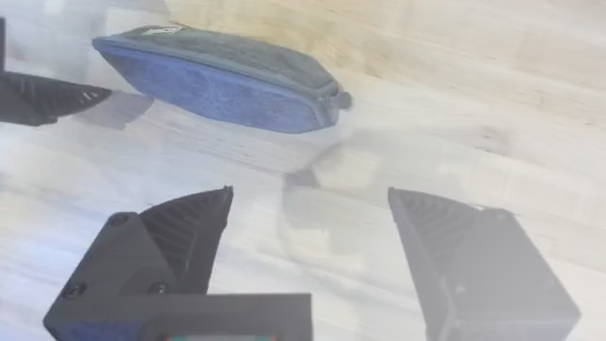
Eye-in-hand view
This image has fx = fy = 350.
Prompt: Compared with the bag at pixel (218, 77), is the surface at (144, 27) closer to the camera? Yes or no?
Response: no

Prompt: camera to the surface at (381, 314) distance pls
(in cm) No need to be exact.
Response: 40 cm

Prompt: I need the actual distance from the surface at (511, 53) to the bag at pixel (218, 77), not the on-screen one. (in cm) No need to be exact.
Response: 31 cm

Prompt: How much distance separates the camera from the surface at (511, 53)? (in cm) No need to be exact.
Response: 37 cm

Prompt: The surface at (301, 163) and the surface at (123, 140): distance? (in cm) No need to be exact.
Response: 21 cm

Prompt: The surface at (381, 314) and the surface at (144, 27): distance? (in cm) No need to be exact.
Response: 42 cm

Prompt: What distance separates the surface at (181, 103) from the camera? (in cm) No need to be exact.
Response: 36 cm

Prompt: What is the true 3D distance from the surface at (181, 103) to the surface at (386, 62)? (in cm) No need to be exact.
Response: 22 cm

